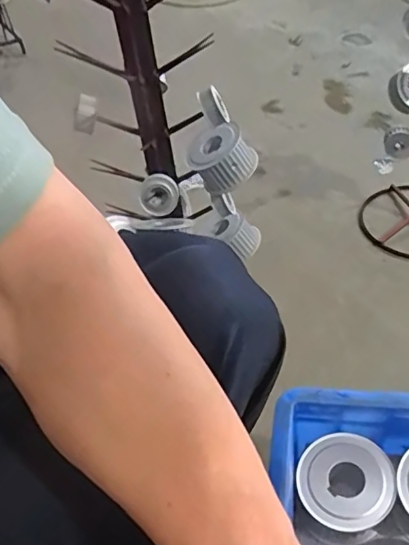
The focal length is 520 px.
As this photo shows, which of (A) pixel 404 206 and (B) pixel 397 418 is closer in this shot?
(B) pixel 397 418

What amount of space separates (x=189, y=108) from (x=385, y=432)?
4.181ft

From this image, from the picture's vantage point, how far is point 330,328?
0.856 m

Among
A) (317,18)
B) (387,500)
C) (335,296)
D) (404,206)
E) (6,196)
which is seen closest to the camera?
(6,196)

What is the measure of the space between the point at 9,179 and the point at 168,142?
0.478 meters

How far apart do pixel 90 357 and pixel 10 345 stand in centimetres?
4.0

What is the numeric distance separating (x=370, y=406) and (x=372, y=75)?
1228mm

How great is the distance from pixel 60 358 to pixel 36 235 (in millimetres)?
55

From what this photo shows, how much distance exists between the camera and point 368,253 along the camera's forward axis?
37.65 inches

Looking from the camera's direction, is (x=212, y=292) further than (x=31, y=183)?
Yes

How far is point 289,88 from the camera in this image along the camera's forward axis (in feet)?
4.581

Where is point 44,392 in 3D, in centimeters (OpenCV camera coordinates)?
(-7.2, 5.7, 25.1)

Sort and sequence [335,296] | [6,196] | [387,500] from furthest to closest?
[335,296]
[387,500]
[6,196]

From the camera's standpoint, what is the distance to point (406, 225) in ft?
3.212

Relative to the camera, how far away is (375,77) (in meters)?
1.401

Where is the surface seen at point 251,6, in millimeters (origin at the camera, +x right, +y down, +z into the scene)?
(158, -818, 1681)

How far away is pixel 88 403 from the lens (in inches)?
9.56

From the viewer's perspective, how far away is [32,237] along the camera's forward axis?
239 millimetres

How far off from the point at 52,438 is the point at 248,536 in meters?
0.109

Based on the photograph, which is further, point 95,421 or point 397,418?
point 397,418

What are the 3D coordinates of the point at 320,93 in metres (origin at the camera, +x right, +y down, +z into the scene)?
(0.303, -0.453, 1.343)

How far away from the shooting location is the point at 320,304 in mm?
890

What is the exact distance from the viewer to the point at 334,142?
3.885 feet
